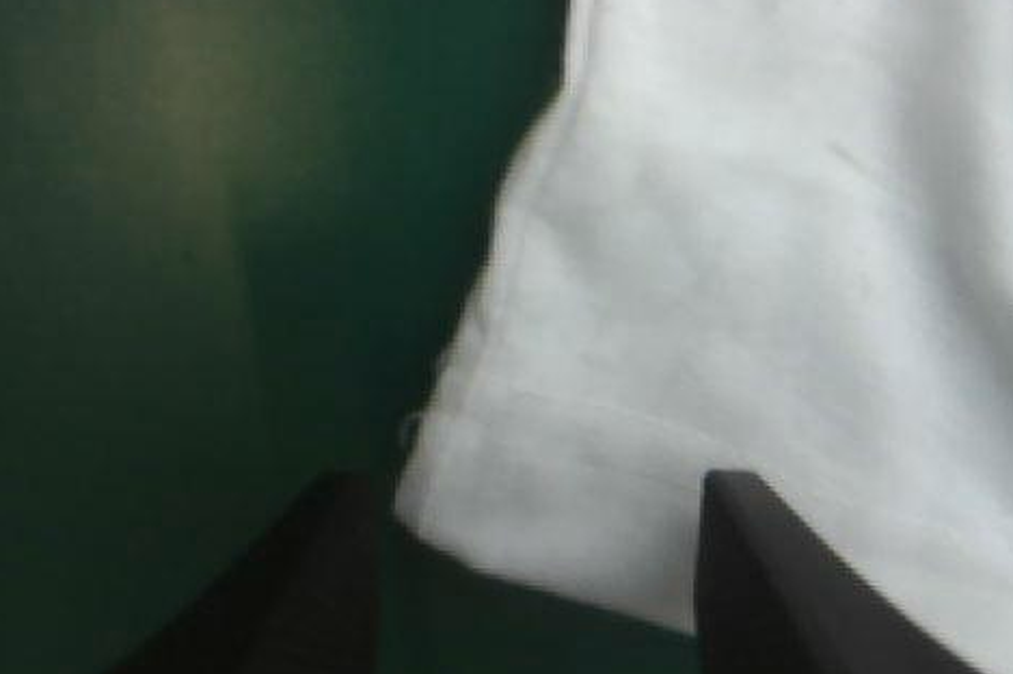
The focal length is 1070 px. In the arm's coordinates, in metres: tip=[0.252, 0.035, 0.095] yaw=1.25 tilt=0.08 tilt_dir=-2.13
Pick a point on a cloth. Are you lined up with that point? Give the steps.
Cloth: pixel (867, 227)
Spot straight below the gripper: (555, 472)
Gap right in the image ≈ 0.037 m
Gap up in the image ≈ 0.032 m
Image right, in the arm's axes = (cos(yaw), sin(yaw)) = (cos(1.25), sin(1.25)) = (0.315, 0.949)
Image up, in the arm's axes = (-sin(yaw), cos(yaw)) = (-0.949, 0.315)
Move = gap right * image right + gap up * image up = 0.037 * (0.315, 0.949) + 0.032 * (-0.949, 0.315) = (-0.019, 0.045) m
New position = tip + move = (0.252, 0.035) + (-0.019, 0.045) = (0.233, 0.080) m
Length of the move = sqrt((-0.019)^2 + 0.045^2) = 0.049 m
Lined up (within 0.02 m)? 0.049 >= 0.02, so no
